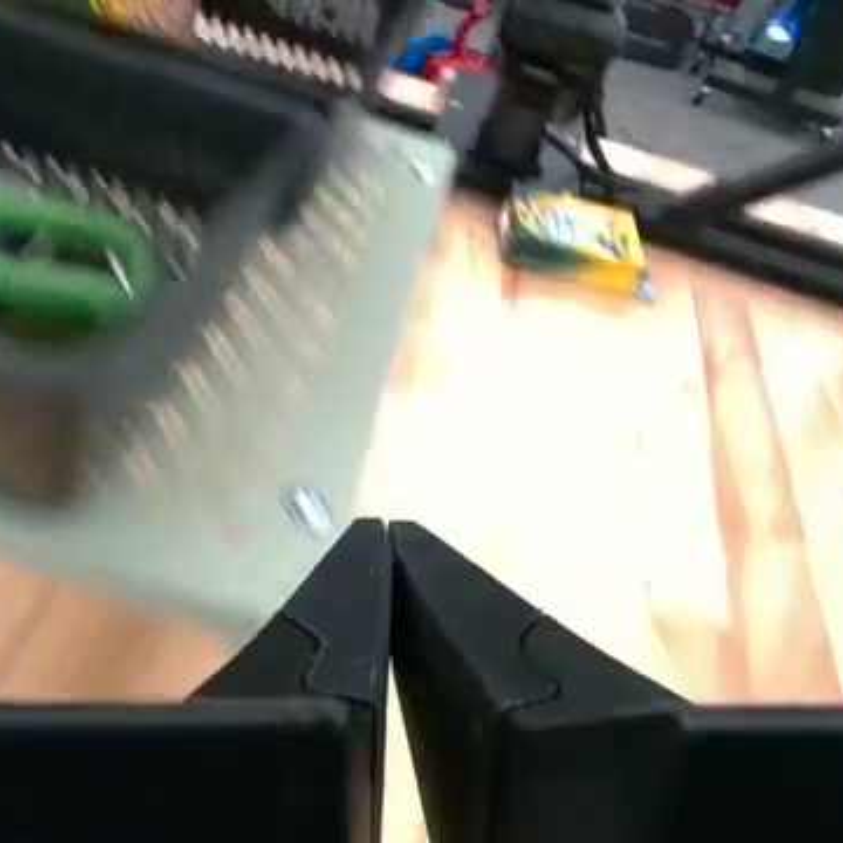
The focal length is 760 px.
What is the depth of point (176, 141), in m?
0.218
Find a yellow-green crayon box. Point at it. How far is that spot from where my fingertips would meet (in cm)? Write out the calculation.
Where the fingertips would meet: at (390, 561), depth ≈ 11.0 cm
Yellow-green crayon box: at (572, 237), depth ≈ 54.0 cm
Ahead = object depth - fingertip depth = 54.0 - 11.0 = 43.0 cm
Right of the fingertips ≈ 17.0 cm
Down from the fingertips ≈ -15.6 cm
Total distance = sqrt(ahead^2 + right^2 + down^2) = sqrt(43.0^2 + 17.0^2 + (-15.6)^2) = 48.8 cm
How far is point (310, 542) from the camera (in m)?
0.160
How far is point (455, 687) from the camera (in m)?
0.069
